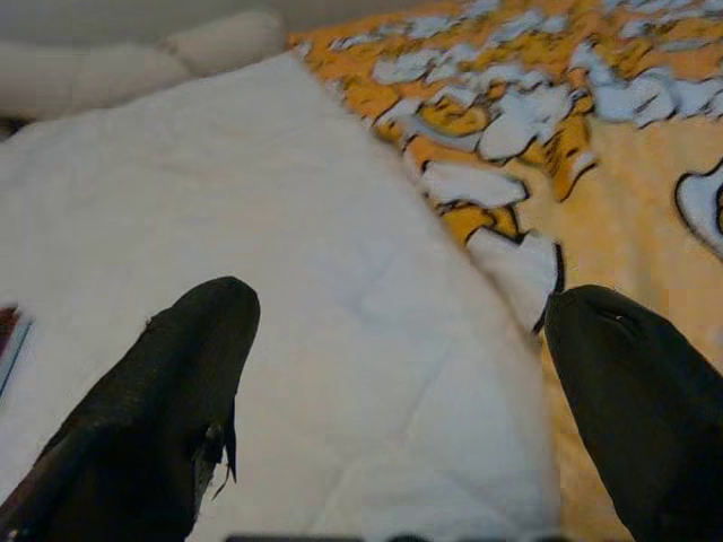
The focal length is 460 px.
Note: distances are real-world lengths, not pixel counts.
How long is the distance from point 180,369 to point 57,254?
0.59m

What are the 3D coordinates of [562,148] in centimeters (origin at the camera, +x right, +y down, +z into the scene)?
(19.5, -12.4, 45.9)

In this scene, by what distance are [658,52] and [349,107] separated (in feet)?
1.48

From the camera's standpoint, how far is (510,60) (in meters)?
0.73

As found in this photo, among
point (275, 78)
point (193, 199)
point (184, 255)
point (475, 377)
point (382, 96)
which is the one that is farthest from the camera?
point (275, 78)

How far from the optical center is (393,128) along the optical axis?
61.9cm

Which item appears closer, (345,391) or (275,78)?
(345,391)

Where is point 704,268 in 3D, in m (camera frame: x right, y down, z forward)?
(0.247, -0.004, 0.336)

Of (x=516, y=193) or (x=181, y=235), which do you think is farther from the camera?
(x=181, y=235)

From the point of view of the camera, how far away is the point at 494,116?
56.8cm

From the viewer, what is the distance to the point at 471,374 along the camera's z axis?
31.9 cm

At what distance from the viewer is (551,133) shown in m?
0.51

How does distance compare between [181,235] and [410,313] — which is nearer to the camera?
[410,313]

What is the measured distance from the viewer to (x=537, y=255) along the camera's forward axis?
1.170 feet

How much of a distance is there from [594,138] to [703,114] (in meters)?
0.12

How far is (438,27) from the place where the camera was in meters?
1.01

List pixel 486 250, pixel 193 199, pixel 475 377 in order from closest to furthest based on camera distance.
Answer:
pixel 475 377 < pixel 486 250 < pixel 193 199

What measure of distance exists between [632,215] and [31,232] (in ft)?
2.30

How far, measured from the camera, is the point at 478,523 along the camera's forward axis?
27.1 centimetres

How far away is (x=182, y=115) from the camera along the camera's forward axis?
34.91 inches

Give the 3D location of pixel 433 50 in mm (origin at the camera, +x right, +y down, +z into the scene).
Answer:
(128, -428, 882)

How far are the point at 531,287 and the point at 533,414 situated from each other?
0.308 ft

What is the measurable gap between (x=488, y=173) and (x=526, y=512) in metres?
0.31
